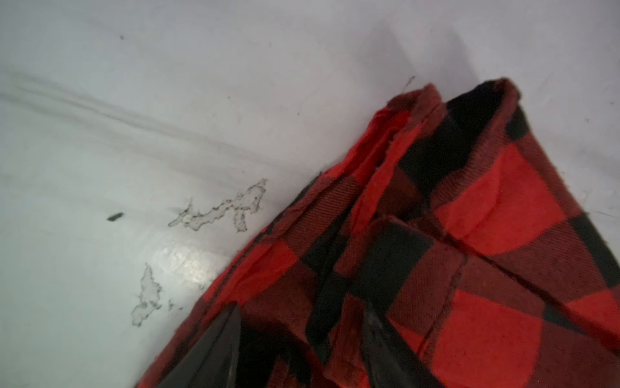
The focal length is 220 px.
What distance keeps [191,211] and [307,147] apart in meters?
0.059

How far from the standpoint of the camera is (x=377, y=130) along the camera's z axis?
99mm

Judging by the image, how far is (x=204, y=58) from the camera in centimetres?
9.3

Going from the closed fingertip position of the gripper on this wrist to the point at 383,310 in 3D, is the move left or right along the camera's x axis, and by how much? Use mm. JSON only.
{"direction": "right", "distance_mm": 32}

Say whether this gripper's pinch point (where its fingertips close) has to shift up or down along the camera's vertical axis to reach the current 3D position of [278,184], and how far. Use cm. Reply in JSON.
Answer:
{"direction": "up", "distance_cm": 5.4}

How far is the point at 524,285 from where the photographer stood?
0.102 metres

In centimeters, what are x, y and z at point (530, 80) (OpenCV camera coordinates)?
(11.0, -5.0, 10.6)

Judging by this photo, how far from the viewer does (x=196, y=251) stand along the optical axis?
0.101 m

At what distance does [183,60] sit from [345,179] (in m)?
0.084

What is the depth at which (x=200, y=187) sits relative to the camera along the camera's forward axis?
0.098m

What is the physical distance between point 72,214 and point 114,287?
0.035 metres

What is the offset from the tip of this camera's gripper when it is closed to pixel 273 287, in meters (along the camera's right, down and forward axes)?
(-0.014, -0.009, 0.007)

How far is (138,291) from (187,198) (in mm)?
47

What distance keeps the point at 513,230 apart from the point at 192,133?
0.147 m

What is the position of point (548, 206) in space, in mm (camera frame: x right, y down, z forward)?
(106, 6, 94)

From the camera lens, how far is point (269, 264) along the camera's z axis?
0.099 metres

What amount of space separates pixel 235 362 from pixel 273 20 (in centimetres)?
13.3

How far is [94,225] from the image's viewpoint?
0.095 metres

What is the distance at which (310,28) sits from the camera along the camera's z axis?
95 mm

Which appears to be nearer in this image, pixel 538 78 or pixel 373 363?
pixel 373 363

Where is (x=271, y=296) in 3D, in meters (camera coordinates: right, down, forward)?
(-0.016, 0.045, 0.100)

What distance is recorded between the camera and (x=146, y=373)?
0.332ft

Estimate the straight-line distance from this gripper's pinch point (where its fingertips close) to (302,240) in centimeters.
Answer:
3.1
